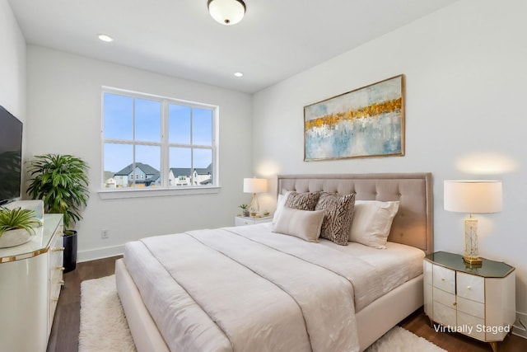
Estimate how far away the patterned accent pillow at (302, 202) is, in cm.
287.5
